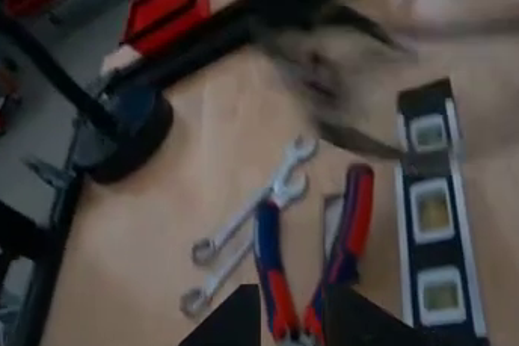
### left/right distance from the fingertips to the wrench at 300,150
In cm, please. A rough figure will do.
3 cm to the right

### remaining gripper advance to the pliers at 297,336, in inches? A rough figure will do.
6 in

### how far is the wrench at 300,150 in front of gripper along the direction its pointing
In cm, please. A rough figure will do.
30 cm

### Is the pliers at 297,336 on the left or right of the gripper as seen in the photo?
Right

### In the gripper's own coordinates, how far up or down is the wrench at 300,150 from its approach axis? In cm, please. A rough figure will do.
3 cm down

